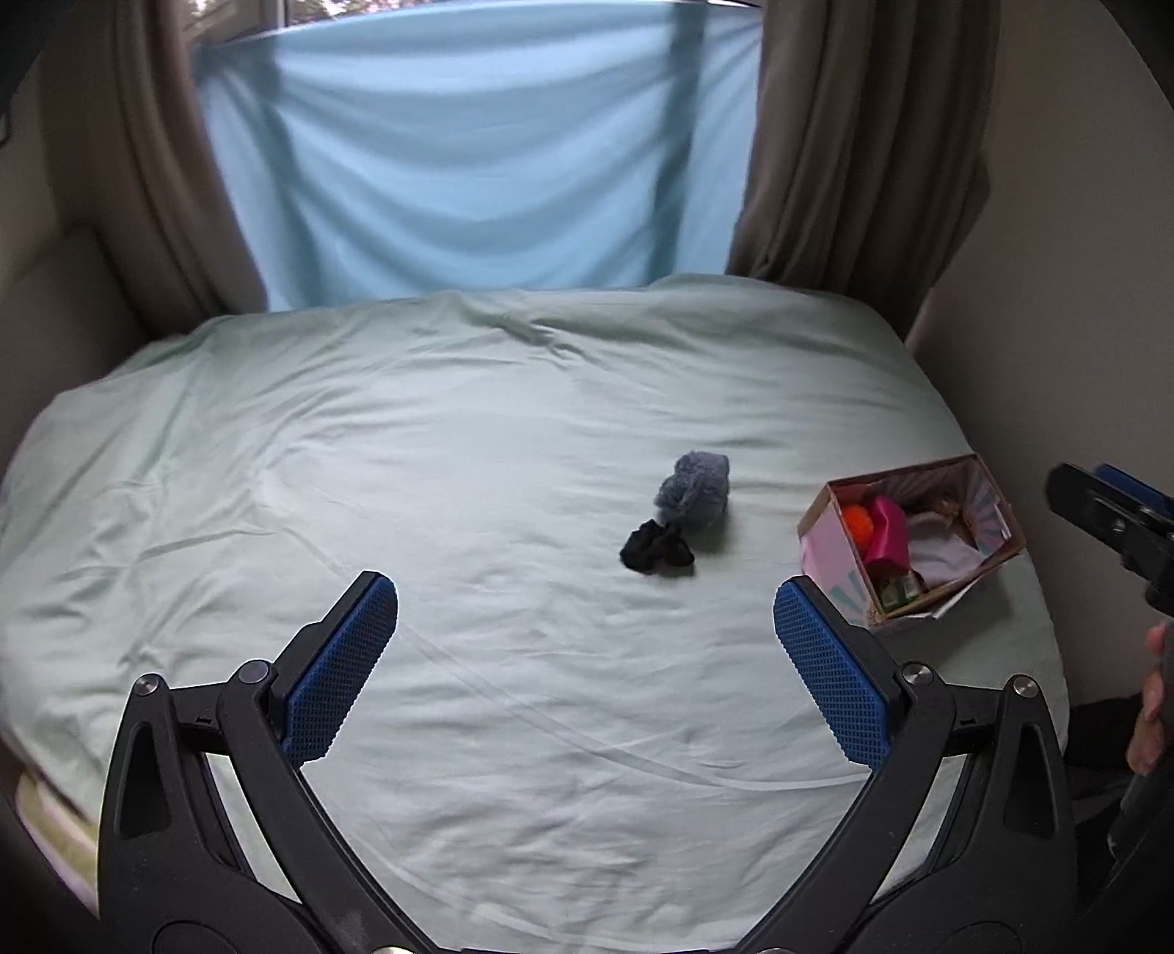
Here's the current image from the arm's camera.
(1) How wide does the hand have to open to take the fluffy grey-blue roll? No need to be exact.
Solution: approx. 0.08 metres
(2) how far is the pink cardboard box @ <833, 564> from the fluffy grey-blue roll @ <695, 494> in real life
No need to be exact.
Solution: approx. 0.18 metres
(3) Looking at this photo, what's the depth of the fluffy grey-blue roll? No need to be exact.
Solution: approx. 0.49 metres
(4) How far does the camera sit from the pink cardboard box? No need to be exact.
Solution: approx. 0.44 metres
